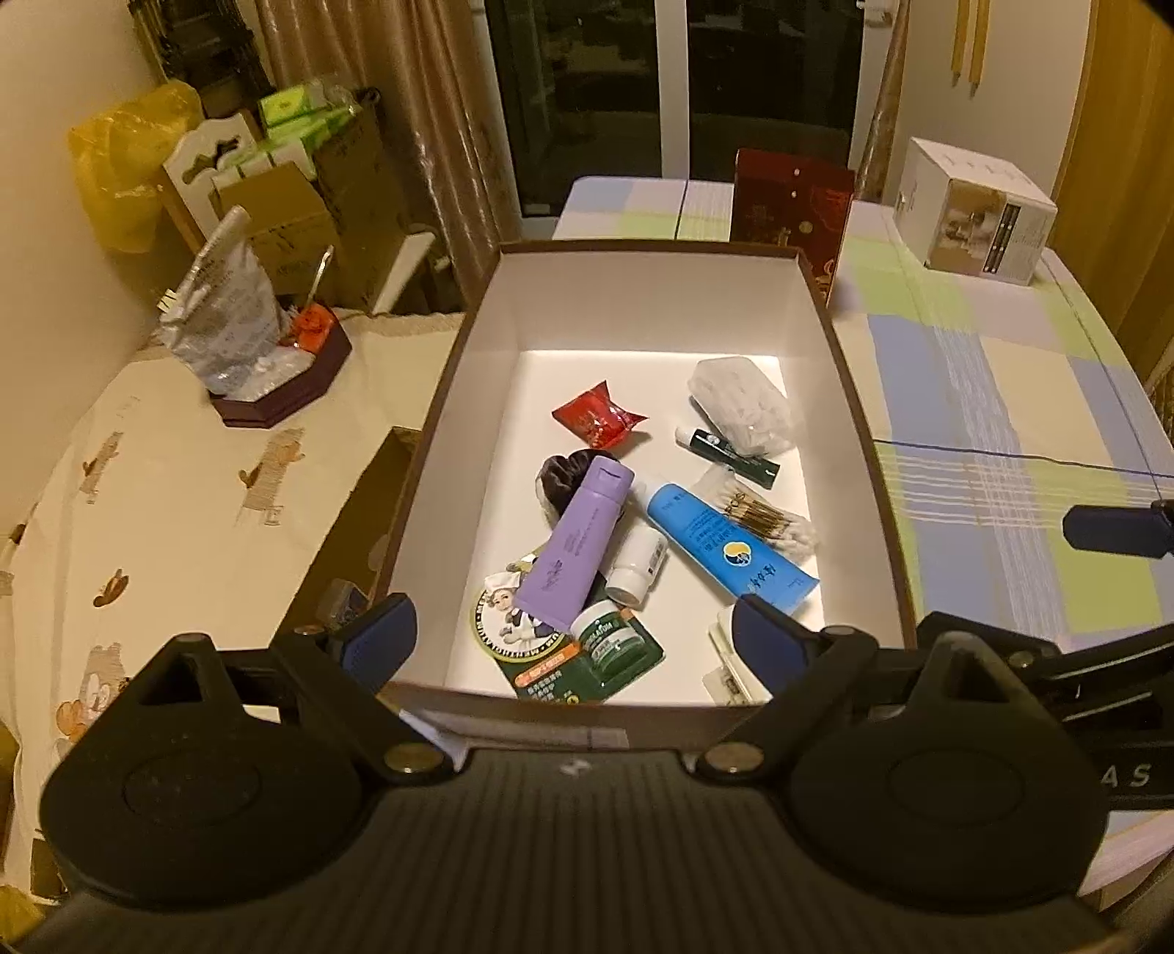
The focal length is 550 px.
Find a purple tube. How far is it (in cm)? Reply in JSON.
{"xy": [577, 547], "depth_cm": 33.1}
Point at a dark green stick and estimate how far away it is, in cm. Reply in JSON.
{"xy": [727, 451], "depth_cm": 39.4}
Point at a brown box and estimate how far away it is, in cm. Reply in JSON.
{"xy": [837, 367], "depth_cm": 30.3}
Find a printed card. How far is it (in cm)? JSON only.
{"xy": [547, 650], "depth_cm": 32.5}
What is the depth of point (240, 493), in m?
0.778
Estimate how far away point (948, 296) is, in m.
0.517
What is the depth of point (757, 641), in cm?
12.3
